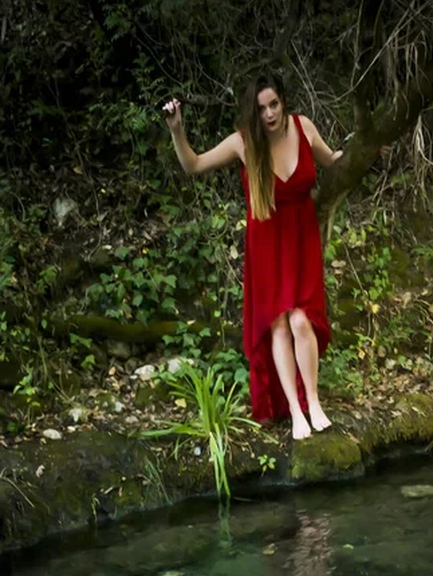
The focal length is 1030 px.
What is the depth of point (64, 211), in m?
6.566
